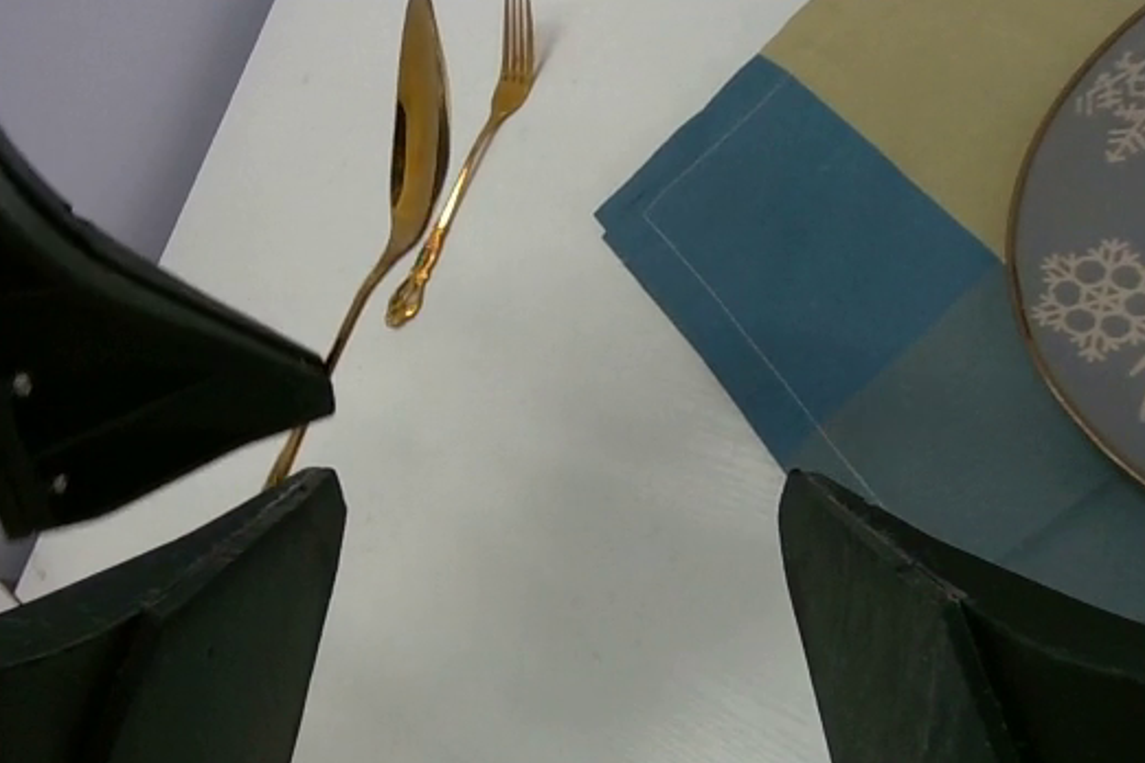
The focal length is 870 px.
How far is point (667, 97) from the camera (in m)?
0.43
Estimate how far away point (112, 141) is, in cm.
69.1
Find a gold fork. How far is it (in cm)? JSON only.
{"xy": [516, 42], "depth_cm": 50.2}
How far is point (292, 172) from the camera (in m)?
0.62
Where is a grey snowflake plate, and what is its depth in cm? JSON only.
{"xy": [1137, 262], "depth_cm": 27.9}
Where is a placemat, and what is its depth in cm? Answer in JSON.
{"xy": [814, 226], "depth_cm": 35.9}
